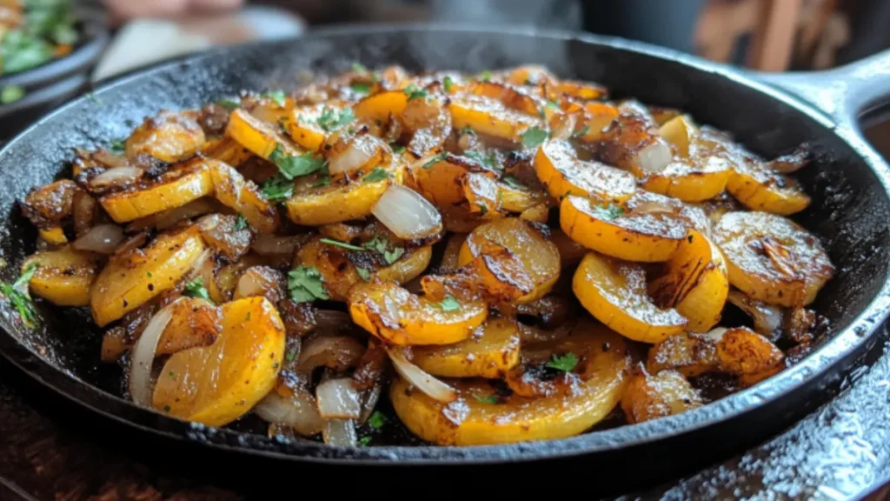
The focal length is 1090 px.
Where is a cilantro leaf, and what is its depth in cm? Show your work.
Position in the image: (295, 163)
Edge pixels: (268, 158), (323, 166)
Size in pixels = √((323 − 268)² + (166 − 158)²) = 56 px
Actual size ≈ 1.7 cm
Distance from the camera = focal length × actual size / size in pixels = 1090 × 1.7 / 56 = 33.1 cm
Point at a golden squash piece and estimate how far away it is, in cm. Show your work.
Position in the image: (521, 410)
Edge pixels: (408, 428), (624, 372)
Size in pixels = √((624 − 408)² + (428 − 372)²) = 223 px
Actual size ≈ 5.7 cm
Distance from the camera = focal length × actual size / size in pixels = 1090 × 5.7 / 223 = 27.9 cm
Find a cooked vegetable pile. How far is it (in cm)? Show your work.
Position in the image: (430, 258)
Edge pixels: (31, 258), (828, 264)
Size in pixels = √((828 − 31)² + (264 − 258)²) = 797 px
Actual size ≈ 22.9 cm
Distance from the camera = focal length × actual size / size in pixels = 1090 × 22.9 / 797 = 31.3 cm
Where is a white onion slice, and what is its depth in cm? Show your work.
Position in the image: (147, 356)
Edge pixels: (134, 401), (175, 300)
Size in pixels = √((175 − 134)² + (401 − 300)²) = 109 px
Actual size ≈ 2.9 cm
Distance from the camera = focal length × actual size / size in pixels = 1090 × 2.9 / 109 = 29.0 cm
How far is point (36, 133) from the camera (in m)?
0.367
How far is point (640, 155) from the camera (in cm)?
34.6
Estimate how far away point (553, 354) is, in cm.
30.3
